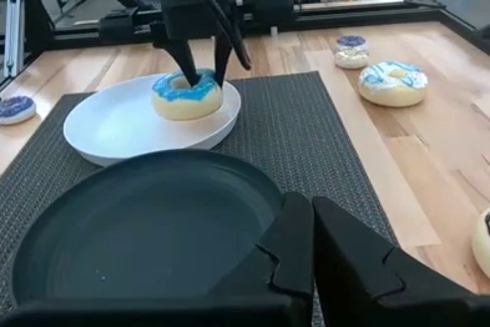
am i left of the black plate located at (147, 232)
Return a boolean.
False
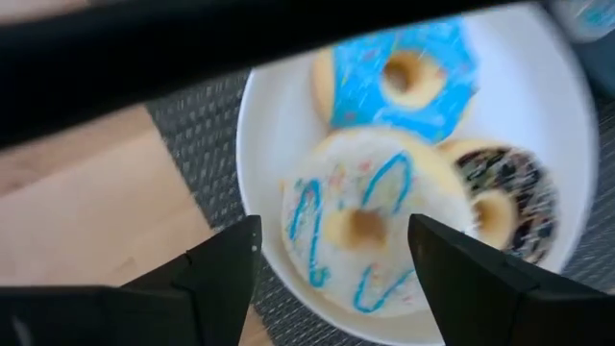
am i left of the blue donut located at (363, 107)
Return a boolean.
True
